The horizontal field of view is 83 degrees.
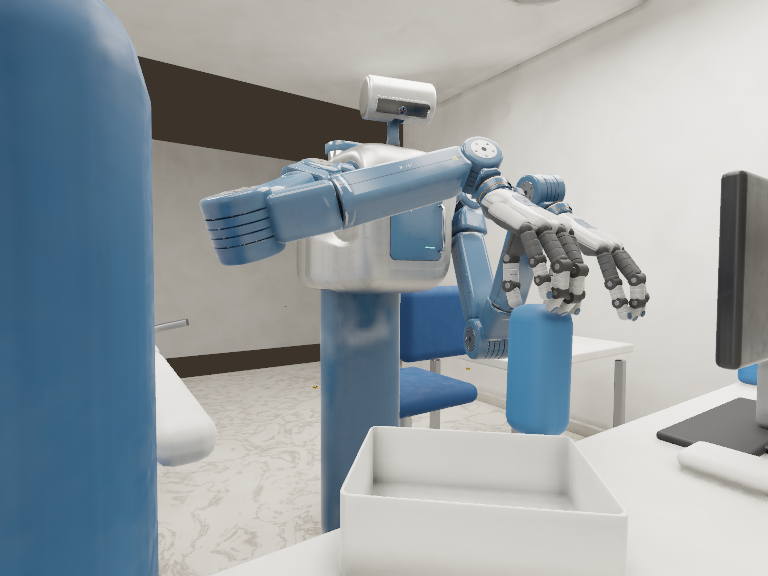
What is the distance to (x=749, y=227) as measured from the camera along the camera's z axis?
684 mm

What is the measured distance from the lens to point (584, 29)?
3.17 metres

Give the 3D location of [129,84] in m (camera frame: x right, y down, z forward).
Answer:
(-0.216, -0.173, 0.366)

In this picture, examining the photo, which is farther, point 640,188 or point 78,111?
point 640,188

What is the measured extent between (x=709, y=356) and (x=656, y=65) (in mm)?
1869

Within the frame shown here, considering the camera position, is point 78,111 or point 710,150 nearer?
point 78,111

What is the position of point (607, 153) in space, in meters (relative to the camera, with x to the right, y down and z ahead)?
(1.589, -0.956, 3.068)

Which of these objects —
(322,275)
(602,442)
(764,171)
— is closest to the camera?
(602,442)

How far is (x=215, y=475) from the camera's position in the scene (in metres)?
2.57

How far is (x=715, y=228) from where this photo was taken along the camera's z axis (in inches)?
100.02

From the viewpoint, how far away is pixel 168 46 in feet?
11.24

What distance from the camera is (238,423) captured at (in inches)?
135.99

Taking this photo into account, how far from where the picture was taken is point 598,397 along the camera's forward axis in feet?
10.35

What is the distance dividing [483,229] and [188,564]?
179.6 cm

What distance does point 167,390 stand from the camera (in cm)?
103.5

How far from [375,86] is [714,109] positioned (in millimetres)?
2452

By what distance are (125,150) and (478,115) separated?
417.6 cm

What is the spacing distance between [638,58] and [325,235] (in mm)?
2834

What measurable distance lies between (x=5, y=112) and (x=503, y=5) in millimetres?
3313

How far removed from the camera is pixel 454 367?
4.43m

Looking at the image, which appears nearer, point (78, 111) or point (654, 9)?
point (78, 111)

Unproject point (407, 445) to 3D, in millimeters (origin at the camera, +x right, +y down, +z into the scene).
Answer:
(34, 228, 626)

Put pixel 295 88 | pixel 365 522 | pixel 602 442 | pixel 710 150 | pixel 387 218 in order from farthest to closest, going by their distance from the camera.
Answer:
pixel 295 88 > pixel 710 150 > pixel 387 218 > pixel 602 442 > pixel 365 522
